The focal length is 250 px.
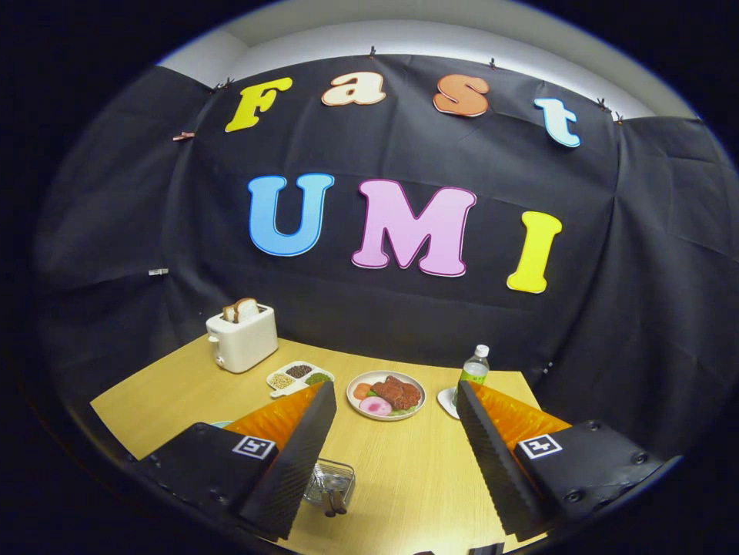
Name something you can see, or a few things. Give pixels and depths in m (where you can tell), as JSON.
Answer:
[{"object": "wire holder", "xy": [330, 482]}, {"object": "plate", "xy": [386, 395], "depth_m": 0.536}]

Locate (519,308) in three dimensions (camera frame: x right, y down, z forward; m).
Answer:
(0.493, 0.119, 0.704)

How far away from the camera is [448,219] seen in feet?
2.225

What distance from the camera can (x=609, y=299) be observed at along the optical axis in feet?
1.811

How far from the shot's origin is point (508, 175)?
617 mm

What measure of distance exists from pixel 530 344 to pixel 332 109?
3.867 ft

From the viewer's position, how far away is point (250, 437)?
0.234 ft

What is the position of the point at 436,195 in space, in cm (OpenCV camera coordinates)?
(18.7, -27.6, 66.7)

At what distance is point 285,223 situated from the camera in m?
0.753

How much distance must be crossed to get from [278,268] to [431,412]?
67.5 centimetres

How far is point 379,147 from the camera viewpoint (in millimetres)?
658

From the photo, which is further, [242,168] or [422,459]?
[242,168]

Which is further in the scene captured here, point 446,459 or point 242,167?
point 242,167

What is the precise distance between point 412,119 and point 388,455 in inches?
40.03

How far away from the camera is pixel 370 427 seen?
45.6cm

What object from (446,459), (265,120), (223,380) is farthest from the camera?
(265,120)

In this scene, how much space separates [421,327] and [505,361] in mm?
359

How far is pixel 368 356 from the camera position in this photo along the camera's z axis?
820 millimetres
